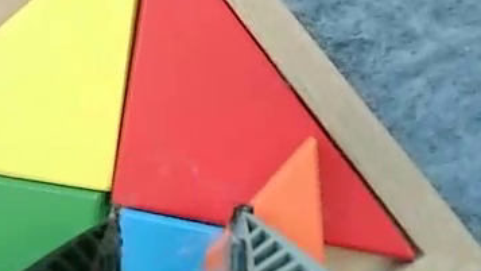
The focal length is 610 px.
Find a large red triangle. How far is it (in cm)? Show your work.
Location: (212, 85)
Endpoints: (131, 206), (288, 85)
Size in pixels = √((288 − 131)² + (206 − 85)²) = 198 px
Actual size ≈ 4.5 cm
Distance from the camera = focal length × actual size / size in pixels = 610 × 4.5 / 198 = 13.9 cm
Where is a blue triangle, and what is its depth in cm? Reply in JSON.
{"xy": [163, 268], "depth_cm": 14.1}
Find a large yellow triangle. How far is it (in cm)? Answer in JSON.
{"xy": [30, 73], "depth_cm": 14.7}
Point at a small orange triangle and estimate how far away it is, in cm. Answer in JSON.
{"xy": [293, 198], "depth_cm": 13.1}
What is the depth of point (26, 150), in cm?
14.7
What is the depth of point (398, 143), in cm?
13.0
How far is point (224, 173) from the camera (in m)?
0.138
